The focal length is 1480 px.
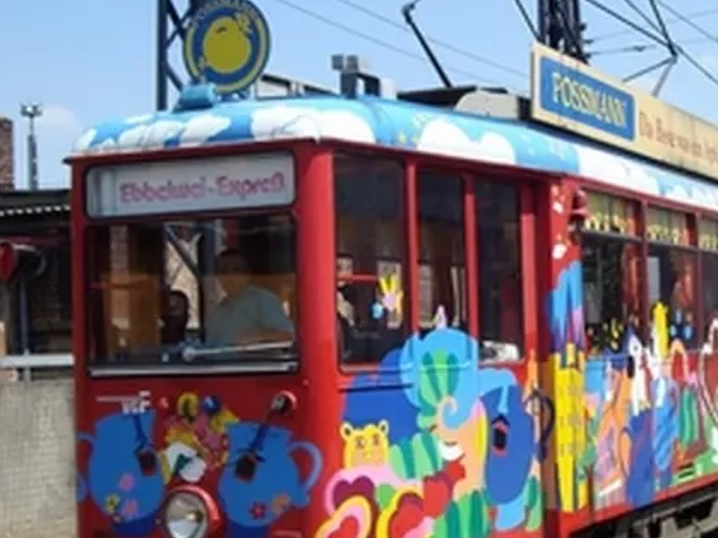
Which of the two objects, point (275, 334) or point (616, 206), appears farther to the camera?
point (616, 206)

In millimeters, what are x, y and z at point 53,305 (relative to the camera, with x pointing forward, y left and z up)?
(23249, 4628, -562)

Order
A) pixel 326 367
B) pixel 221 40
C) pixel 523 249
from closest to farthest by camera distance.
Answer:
pixel 326 367 → pixel 523 249 → pixel 221 40

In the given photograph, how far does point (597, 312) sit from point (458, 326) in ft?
4.97

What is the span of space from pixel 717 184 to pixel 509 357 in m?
5.12

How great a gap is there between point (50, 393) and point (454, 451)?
27.1ft

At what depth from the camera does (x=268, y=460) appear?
24.6 ft

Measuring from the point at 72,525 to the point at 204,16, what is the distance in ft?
16.0

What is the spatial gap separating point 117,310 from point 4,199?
16.8 metres

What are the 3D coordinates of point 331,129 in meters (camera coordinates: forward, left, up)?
(7.61, 0.14, 0.71)

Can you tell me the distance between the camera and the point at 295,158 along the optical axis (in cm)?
758

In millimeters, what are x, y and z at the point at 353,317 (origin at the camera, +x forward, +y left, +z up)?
(7690, 24, -251)

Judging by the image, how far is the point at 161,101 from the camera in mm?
14355

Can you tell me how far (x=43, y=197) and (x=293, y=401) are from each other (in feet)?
57.0

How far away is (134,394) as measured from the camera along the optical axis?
7.98 m

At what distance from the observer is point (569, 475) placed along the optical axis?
897 cm

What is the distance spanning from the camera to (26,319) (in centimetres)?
2116

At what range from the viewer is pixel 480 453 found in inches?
327

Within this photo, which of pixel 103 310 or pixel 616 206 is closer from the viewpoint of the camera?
pixel 103 310

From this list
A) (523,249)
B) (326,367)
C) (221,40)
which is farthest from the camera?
(221,40)

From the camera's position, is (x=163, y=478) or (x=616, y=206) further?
(x=616, y=206)

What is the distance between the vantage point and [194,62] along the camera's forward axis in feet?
42.8

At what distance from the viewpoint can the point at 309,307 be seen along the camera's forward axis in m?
7.48
